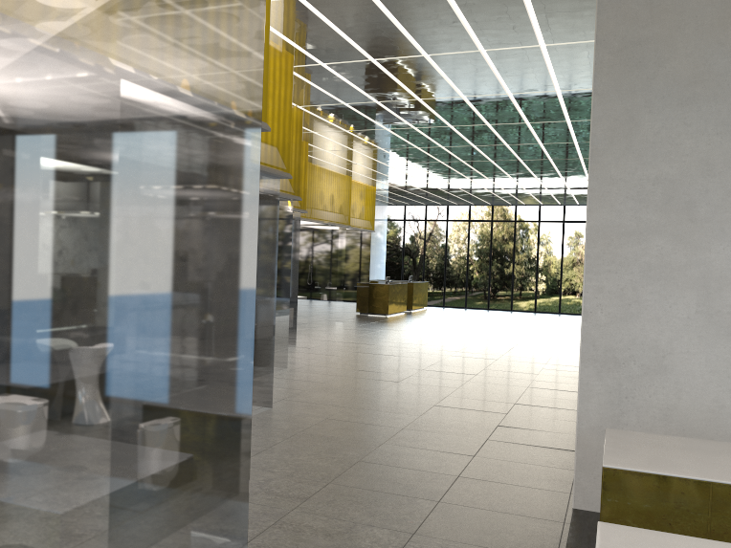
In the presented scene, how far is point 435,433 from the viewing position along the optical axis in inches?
498

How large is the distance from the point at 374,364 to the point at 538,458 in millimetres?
9178

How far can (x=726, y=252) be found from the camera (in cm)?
894

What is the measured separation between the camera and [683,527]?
613 cm

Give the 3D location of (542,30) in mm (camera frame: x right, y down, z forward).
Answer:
(2429, -3469, 12572)

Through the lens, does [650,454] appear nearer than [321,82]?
Yes

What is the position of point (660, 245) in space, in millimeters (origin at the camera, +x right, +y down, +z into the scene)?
(2858, -282, 9088)

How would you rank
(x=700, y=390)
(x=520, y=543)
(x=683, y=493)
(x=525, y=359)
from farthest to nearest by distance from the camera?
(x=525, y=359) → (x=700, y=390) → (x=520, y=543) → (x=683, y=493)

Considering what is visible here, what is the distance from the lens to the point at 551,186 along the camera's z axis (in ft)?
122

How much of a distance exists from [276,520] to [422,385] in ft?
32.3

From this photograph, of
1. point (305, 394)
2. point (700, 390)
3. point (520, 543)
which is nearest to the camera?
point (520, 543)

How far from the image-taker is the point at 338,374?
18386mm

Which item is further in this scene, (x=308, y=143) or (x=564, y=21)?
(x=308, y=143)

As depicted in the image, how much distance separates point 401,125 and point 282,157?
8082 mm

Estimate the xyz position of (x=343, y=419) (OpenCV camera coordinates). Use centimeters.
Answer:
(-36, 231, 1321)

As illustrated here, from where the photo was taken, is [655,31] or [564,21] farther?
[564,21]

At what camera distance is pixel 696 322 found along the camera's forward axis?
9.01 metres

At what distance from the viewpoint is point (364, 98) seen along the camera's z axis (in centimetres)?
1750

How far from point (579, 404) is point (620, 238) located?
176 centimetres

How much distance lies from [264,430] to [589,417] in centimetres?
460

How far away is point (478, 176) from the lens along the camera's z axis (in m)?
33.0

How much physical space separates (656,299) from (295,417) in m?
5.94

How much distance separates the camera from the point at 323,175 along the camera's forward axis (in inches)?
1195
